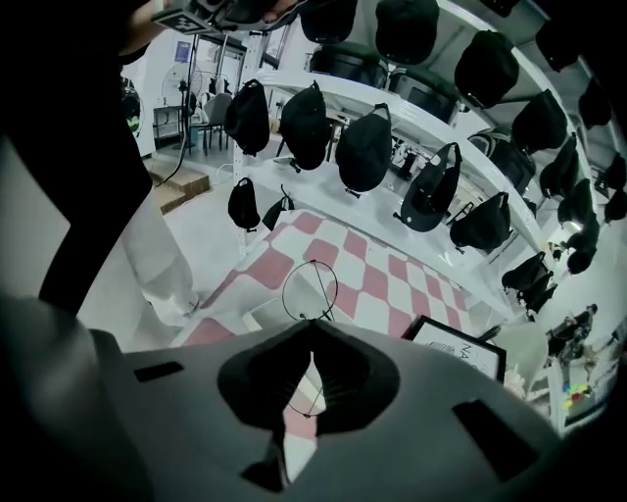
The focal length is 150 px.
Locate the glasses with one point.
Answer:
(312, 291)

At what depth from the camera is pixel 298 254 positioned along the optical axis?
0.31 m

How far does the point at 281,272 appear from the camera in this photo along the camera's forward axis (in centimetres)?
26.6

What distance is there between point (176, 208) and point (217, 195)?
447 mm

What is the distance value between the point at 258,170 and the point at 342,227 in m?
0.41

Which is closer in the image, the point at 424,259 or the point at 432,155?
the point at 424,259

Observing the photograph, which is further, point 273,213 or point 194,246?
point 194,246

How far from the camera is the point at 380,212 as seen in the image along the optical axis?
1.909 ft

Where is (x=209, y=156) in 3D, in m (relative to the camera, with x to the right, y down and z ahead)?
(-1.325, -1.193, 1.499)

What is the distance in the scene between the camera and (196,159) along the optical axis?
1.40 meters

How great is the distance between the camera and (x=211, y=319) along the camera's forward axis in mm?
172

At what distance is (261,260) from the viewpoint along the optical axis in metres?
0.27

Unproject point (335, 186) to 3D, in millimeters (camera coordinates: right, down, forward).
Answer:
(104, -272, 616)

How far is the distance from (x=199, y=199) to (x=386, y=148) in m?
1.73

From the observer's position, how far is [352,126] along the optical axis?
0.30 m

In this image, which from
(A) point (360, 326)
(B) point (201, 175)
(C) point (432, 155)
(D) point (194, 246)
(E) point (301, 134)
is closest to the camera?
(A) point (360, 326)

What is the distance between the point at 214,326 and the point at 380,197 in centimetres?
83.4

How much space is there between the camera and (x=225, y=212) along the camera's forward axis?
128.6 cm
